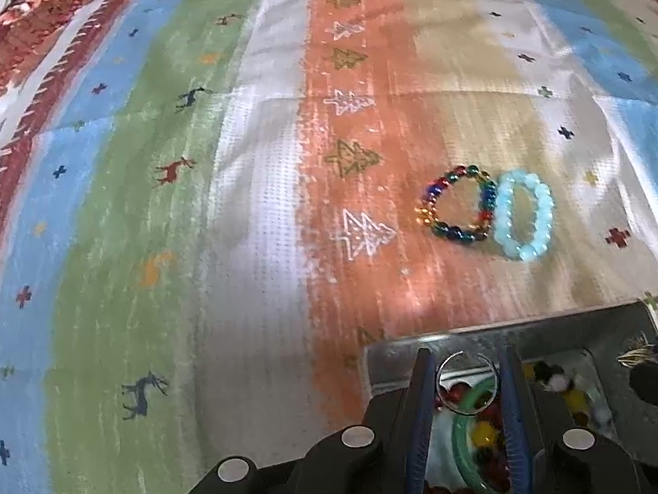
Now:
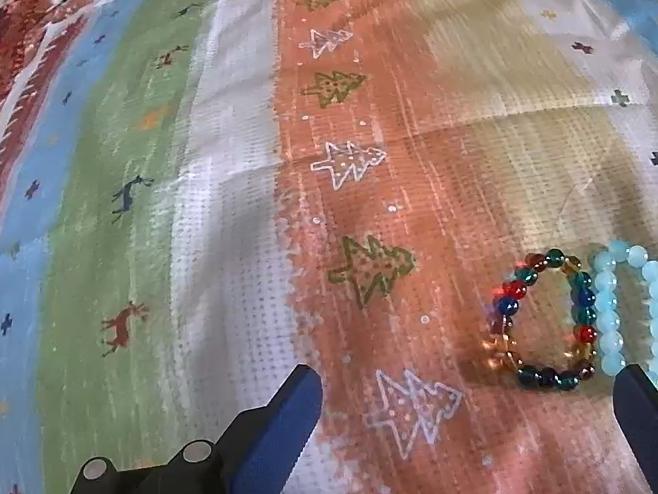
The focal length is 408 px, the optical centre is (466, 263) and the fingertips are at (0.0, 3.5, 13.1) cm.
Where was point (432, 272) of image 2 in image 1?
[390, 166]
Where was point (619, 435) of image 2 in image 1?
[502, 279]
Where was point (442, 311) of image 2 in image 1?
[393, 187]
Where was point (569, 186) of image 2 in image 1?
[492, 135]
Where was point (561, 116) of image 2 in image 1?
[497, 96]
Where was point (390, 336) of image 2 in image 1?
[356, 193]
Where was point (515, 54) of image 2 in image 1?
[475, 56]
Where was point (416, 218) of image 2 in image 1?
[386, 138]
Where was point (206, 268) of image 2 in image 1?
[244, 144]
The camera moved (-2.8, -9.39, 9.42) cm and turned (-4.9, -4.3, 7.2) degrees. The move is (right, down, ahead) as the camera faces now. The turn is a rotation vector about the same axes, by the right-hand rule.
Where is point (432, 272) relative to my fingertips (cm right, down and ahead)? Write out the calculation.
Match in image 1: (390, 166)
Lens distortion: small
With the camera's turn undone = (390, 166) rotated by (4.9, 4.3, -7.2) degrees = (406, 138)
Shift in y = 138 - 272 = -134 px
Pixels from centre = 138 - 263 = -125 px
Depth = (focal length × move down - pixels from centre × move ahead) / shift = (408 × (-9.39) - (-125) × 9.42) / (-134) = (-3831.12 - (-1177.5)) / (-134) = -2653.62 / (-134) = 19.8 cm
Right of the camera = (x - centre x) × depth / focal length = (432 - 466) × 19.8 / 408 = -1.7 cm
Down from the camera = (y - centre y) × depth / focal length = (272 - 263) × 19.8 / 408 = 0.4 cm
Offset = (right, down, depth) - fingertips = (-1.7, 0.4, 19.8) - (0.0, 3.5, 13.1) = (-1.7, -3.1, 6.7) cm
Between the fingers? no
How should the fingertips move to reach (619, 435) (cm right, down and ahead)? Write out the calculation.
Match in image 1: (502, 279)
Lens distortion: too large to triangulate
Depth by eye ≈ 16.6 cm
Right of the camera ≈ 7.0 cm
Down from the camera ≈ 7.9 cm
Offset = (right, down, depth) - fingertips = (7.0, 7.9, 16.6) - (0.0, 3.5, 13.1) = (7.0, 4.4, 3.5) cm
Between the fingers? no
